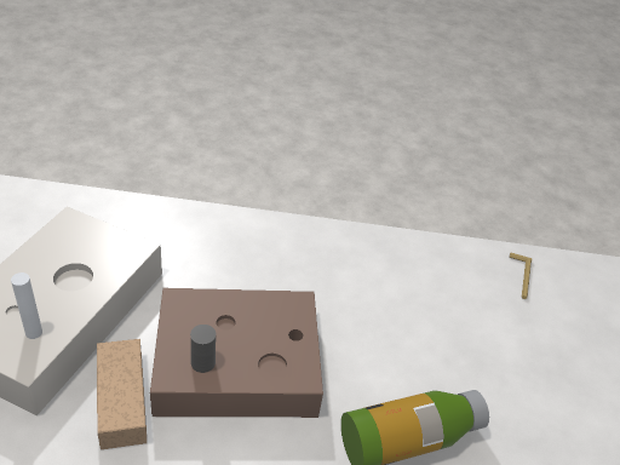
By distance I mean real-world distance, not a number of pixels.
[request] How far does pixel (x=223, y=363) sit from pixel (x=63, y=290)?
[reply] Roughly 155 mm.
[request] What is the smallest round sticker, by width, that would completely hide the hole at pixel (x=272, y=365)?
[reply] Roughly 23 mm.
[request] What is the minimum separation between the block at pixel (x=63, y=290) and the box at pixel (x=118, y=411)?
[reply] Roughly 10 mm.
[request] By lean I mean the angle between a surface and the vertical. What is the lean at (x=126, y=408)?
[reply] Roughly 90 degrees.
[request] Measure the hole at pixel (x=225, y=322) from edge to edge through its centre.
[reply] Roughly 16 mm.
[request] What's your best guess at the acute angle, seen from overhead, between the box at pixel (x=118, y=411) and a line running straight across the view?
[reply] Roughly 77 degrees.
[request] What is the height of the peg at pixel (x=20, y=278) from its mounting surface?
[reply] Roughly 61 mm.
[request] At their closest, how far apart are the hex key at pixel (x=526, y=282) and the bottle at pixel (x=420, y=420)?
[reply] Roughly 152 mm.
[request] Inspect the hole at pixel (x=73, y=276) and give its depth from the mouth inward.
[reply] Roughly 8 mm.
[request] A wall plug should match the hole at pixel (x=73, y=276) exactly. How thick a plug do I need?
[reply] Roughly 32 mm.
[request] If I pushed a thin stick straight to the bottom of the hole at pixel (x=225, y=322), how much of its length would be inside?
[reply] Roughly 5 mm.
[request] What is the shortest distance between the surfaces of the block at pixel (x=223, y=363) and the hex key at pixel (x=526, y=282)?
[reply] Roughly 209 mm.
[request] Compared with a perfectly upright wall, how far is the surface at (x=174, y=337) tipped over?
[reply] Roughly 90 degrees.
